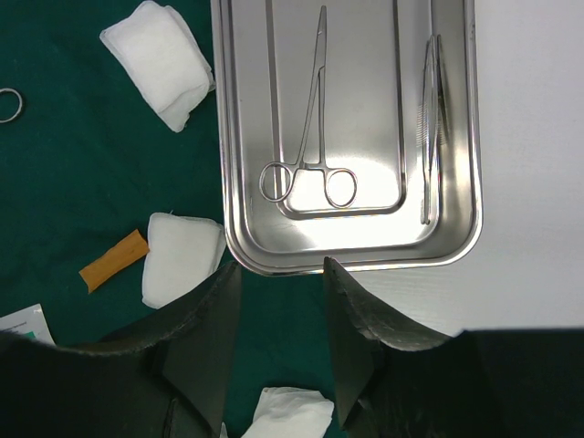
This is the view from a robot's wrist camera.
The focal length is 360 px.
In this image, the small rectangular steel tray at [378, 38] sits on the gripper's right.
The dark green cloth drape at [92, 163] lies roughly 20 cm from the fingertips.
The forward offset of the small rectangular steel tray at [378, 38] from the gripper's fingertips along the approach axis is 18 cm.
